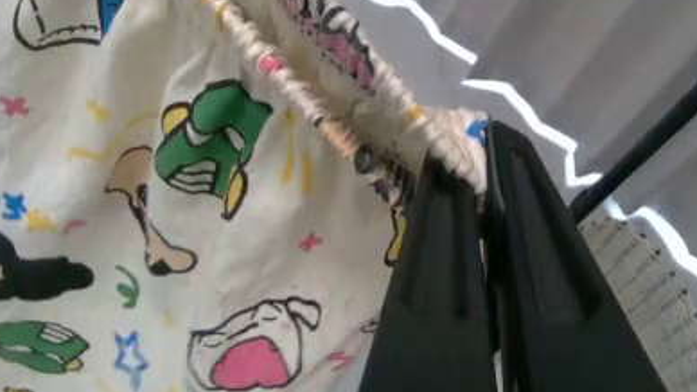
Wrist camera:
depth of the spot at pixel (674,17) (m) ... 1.22
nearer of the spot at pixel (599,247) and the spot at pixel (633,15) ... spot at pixel (599,247)
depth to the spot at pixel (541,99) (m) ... 1.58
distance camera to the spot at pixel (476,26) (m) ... 1.62
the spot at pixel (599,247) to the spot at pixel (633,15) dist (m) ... 0.69
